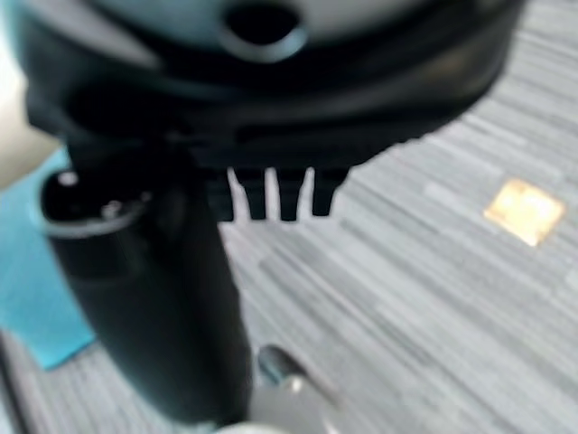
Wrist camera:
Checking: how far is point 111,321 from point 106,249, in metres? ~0.027m
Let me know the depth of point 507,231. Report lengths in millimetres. ~542mm
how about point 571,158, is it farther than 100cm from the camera no
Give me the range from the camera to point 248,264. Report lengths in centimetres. ~64.2cm
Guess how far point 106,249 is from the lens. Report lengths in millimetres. ~66mm
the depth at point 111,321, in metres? ~0.080m
